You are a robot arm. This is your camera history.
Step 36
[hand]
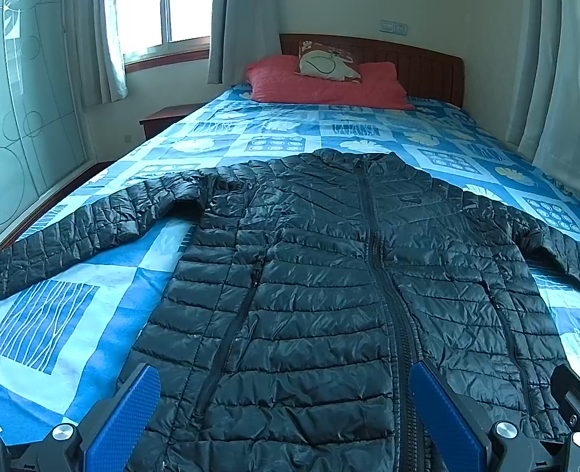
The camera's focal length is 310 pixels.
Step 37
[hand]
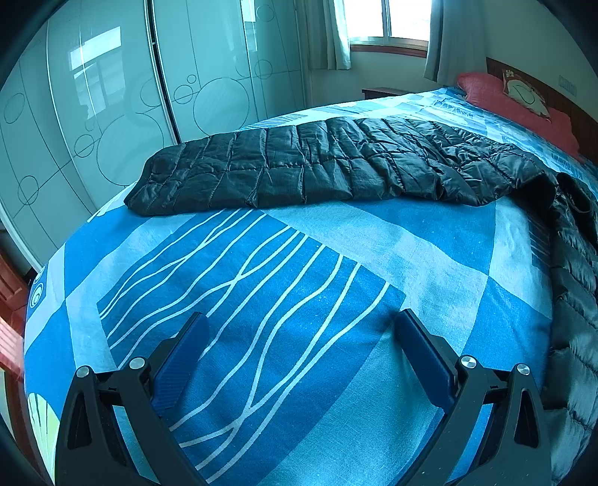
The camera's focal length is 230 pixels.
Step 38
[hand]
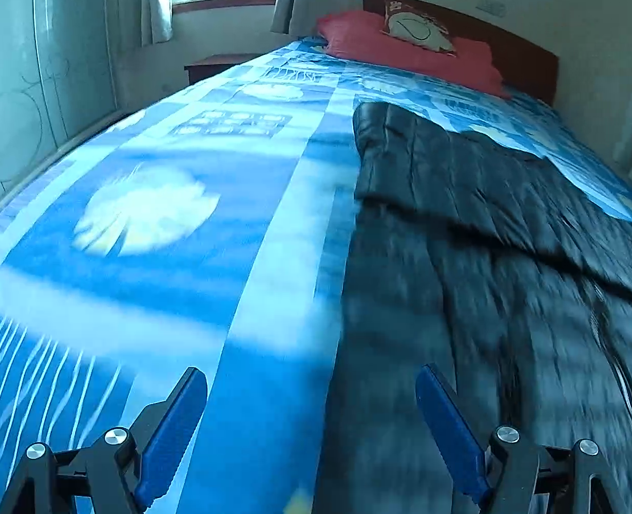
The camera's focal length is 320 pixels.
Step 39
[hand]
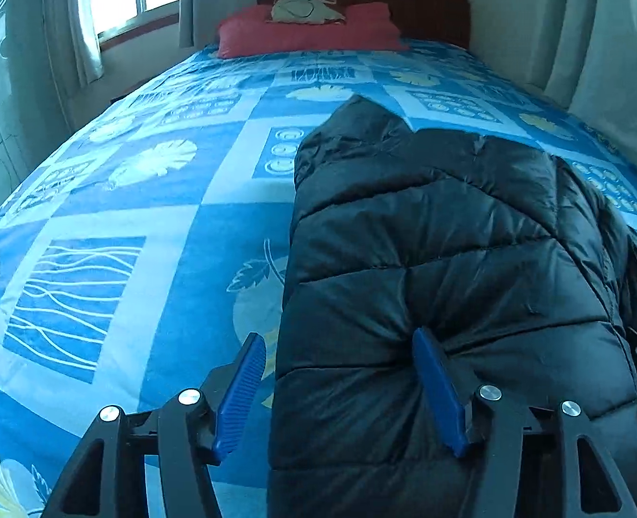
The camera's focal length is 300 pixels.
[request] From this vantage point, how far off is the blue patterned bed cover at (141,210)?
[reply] 10.8 inches
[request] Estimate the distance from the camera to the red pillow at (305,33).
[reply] 38.1 inches
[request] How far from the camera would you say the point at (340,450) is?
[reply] 3.5 inches
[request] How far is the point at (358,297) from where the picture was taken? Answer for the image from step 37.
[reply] 4.5 inches
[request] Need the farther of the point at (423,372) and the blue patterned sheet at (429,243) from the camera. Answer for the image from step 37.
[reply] The blue patterned sheet at (429,243)
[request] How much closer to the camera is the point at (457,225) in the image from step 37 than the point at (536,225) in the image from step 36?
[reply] 12.8 inches
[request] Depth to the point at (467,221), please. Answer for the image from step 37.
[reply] 5.4 inches
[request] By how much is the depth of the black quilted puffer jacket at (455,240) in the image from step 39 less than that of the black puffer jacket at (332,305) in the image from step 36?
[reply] 7.8 inches
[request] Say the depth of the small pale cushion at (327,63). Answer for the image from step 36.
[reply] 57.5 inches
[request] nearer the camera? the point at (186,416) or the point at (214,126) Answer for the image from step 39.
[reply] The point at (186,416)
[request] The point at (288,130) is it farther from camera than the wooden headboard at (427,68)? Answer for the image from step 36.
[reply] No
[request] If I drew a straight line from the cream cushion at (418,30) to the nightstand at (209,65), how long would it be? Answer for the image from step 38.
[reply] 40.4 inches
